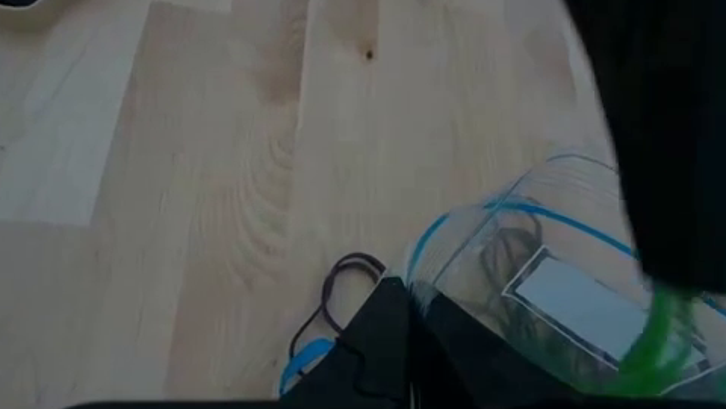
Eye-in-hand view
depth of the spot at (53, 391): 7.1 in
the spot at (64, 197) camera depth: 8.4 in
Distance (the spot at (599, 373), the spot at (347, 223)): 5.4 in
the spot at (599, 373) depth estimate: 9.0 in
